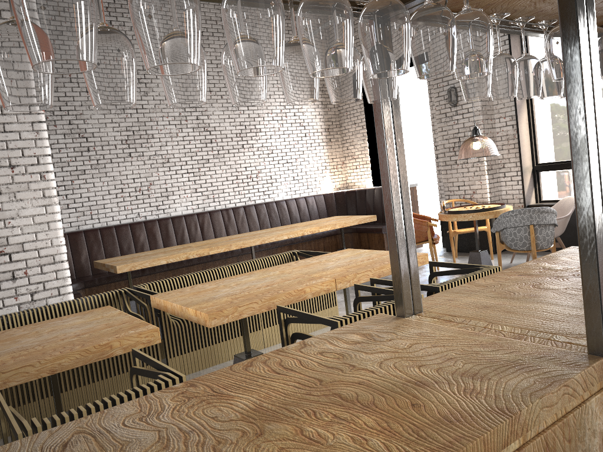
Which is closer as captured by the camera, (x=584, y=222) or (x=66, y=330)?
(x=584, y=222)

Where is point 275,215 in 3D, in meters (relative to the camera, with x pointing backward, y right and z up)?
(-9.26, -0.46, 0.00)

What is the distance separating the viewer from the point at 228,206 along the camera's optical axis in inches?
366

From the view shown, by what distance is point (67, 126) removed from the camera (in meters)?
7.75

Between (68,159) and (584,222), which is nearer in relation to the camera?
(584,222)

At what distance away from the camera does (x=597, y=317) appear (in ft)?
3.68

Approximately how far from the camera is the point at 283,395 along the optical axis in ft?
3.70

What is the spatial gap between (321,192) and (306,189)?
0.39 metres

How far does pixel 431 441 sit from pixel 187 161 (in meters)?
8.36

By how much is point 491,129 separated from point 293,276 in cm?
519

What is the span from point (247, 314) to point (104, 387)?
1.46 m

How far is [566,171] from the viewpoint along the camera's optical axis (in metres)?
7.50

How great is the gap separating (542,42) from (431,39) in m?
7.53

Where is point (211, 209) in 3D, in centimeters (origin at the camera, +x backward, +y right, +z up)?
(-910, -157, 11)

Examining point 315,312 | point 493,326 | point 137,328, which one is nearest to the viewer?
point 493,326

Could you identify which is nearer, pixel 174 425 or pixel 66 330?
pixel 174 425

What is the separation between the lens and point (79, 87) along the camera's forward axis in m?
7.85

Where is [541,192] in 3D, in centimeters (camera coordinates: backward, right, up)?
(-782, 359, 34)

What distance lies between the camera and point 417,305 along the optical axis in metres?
1.62

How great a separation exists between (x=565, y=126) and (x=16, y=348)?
7.27 m

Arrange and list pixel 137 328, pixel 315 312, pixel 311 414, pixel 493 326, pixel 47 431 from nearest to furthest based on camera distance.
pixel 311 414, pixel 47 431, pixel 493 326, pixel 137 328, pixel 315 312

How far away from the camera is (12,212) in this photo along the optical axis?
4168 mm

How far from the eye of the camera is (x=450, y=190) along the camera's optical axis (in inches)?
330
